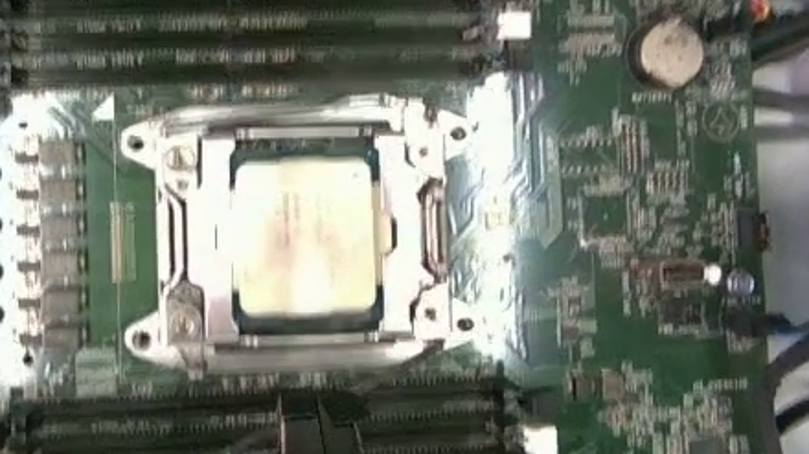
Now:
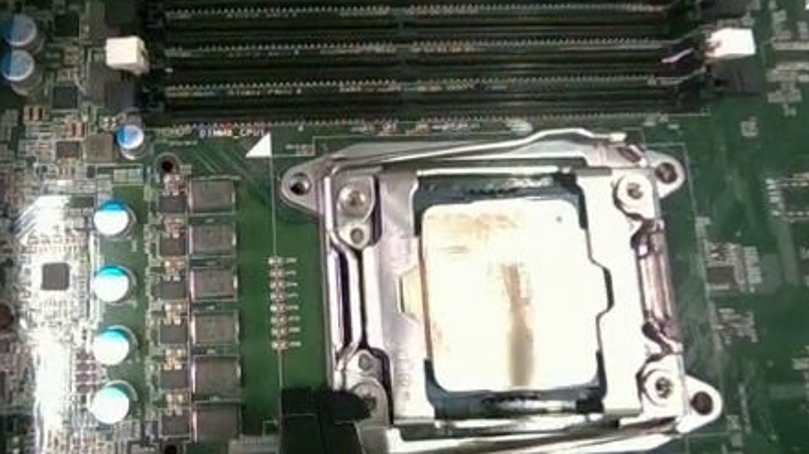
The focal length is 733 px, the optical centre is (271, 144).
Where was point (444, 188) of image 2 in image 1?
[260, 147]
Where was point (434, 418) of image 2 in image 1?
[239, 335]
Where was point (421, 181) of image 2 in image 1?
[239, 142]
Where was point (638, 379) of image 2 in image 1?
[412, 306]
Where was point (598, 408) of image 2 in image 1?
[376, 328]
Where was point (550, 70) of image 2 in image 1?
[363, 42]
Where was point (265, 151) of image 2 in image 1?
[108, 112]
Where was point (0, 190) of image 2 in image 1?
out of view
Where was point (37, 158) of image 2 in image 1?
out of view
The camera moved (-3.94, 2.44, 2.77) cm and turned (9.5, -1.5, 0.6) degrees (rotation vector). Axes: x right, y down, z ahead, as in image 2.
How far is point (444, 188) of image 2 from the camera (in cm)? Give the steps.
Same point in image 1: (260, 147)
Lens distortion: small
Without the rotation = (260, 147) rotated by (-9.5, 1.5, -0.6) degrees = (280, 270)
Parallax in x = 280 - 444 = -164 px
Pixels from centre = 280 - 271 = 9 px
Depth = (focal length * move right - pixels from centre * move ahead) / parallax = (733 * (-3.94) - 9 * 2.77) / (-164) = (-2888.02 - 24.93) / (-164) = -2912.95 / (-164) = 17.8 cm
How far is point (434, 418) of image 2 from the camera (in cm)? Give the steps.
Same point in image 1: (239, 335)
Lens distortion: small
Without the rotation = (239, 335) rotated by (-9.5, 1.5, -0.6) degrees = (260, 472)
Parallax in x = 260 - 434 = -174 px
Pixels from centre = 260 - 271 = -11 px
Depth = (focal length * move right - pixels from centre * move ahead) / parallax = (733 * (-3.94) - (-11) * 2.77) / (-174) = (-2888.02 - (-30.47)) / (-174) = -2857.55 / (-174) = 16.4 cm
